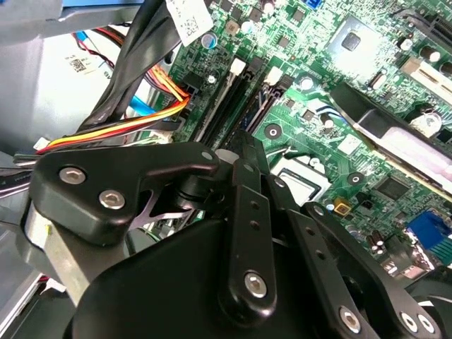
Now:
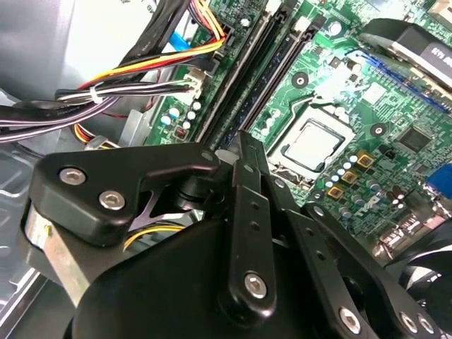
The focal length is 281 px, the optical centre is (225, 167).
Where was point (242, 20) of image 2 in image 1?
[209, 77]
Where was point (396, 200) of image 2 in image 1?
[375, 246]
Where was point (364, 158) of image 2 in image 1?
[341, 206]
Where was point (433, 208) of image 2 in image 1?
[414, 253]
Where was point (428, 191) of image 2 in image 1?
[408, 236]
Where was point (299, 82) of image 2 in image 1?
[272, 133]
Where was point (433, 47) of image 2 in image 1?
[394, 131]
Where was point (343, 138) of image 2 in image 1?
[319, 187]
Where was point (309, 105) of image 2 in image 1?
[283, 156]
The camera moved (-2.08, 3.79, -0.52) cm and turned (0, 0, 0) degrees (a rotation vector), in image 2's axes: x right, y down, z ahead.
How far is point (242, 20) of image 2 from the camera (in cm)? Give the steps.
Same point in image 1: (209, 77)
Lens distortion: small
With the camera's turn undone = (209, 77) rotated by (0, 0, 0) degrees = (209, 77)
Shift in y = 77 - 20 = 57 px
Pixels from centre = 77 - 167 = -90 px
Depth = (focal length × move down - pixels from centre × move ahead) / shift = (281 × 3.79 - (-90) × (-0.52)) / 57 = (1064.99 - 46.8) / 57 = 1018.19 / 57 = 17.9 cm
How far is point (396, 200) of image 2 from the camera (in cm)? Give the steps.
Same point in image 1: (375, 246)
Lens distortion: small
With the camera's turn undone = (375, 246) rotated by (0, 0, 0) degrees = (375, 246)
Shift in y = 246 - 200 = 46 px
Pixels from centre = 246 - 167 = 79 px
Depth = (focal length × move down - pixels from centre × move ahead) / shift = (281 × 3.79 - 79 × (-0.52)) / 46 = (1064.99 - (-41.08)) / 46 = 1106.07 / 46 = 24.0 cm
